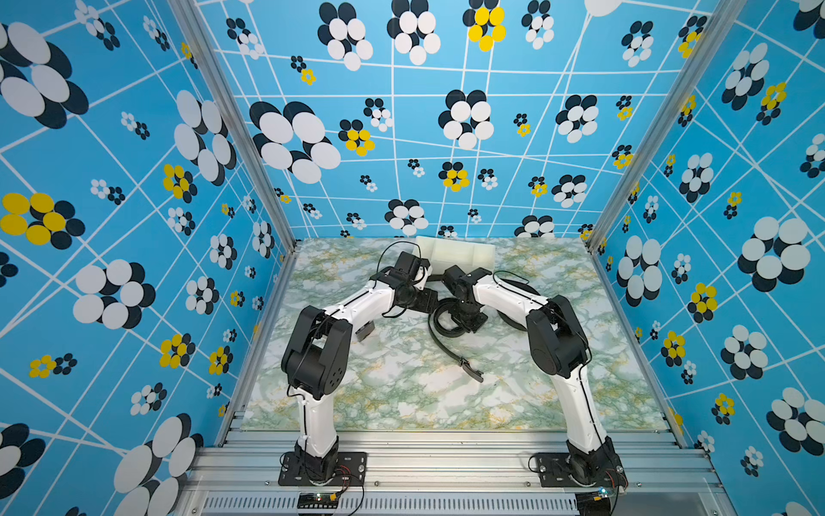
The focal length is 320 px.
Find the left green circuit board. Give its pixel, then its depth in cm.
(306, 500), 73.2 cm
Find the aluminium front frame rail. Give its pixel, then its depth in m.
(407, 474), 0.756 m
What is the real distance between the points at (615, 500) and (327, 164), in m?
1.15
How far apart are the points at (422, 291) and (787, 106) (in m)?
0.84
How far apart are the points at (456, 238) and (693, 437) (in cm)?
90.4
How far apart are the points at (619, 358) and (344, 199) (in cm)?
100.2
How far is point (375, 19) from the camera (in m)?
0.73
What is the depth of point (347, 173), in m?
1.05
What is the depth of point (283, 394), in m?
0.87
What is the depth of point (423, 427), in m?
0.82
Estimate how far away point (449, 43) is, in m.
0.77
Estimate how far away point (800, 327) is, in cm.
58.2
